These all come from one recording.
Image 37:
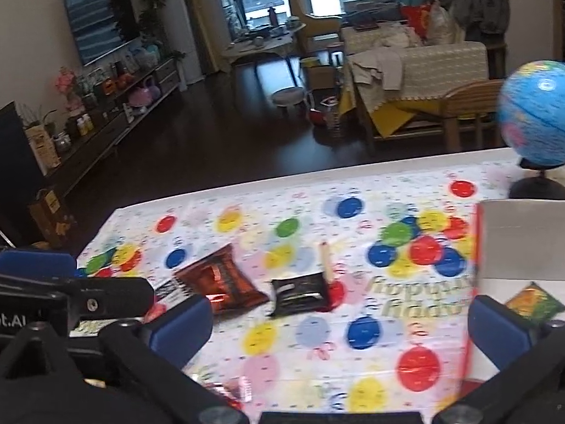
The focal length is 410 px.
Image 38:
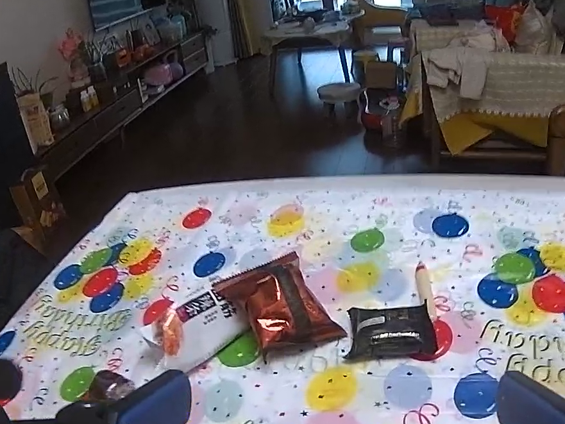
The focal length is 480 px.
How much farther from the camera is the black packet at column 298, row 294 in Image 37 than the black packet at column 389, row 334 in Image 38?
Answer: 71 mm
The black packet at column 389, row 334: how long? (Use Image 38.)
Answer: 70 mm
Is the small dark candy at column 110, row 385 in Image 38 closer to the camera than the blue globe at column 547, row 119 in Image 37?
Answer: yes
